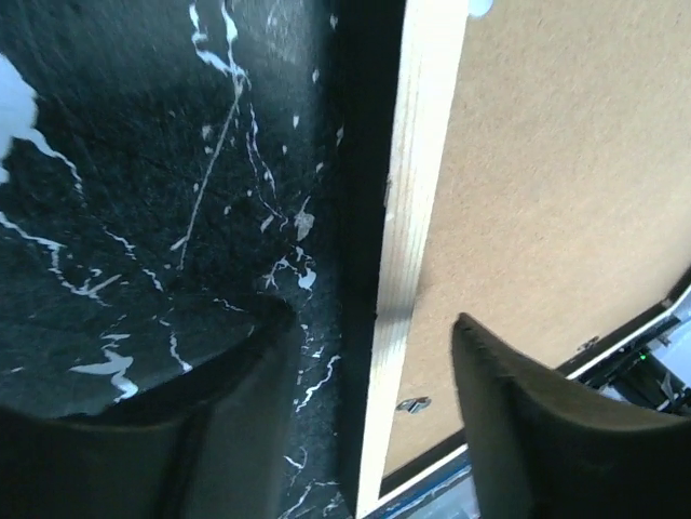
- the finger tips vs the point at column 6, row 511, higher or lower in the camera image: Higher
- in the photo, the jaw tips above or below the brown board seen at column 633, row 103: Below
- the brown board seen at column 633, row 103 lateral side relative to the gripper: Right
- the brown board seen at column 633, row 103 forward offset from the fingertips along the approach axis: 0.064 m
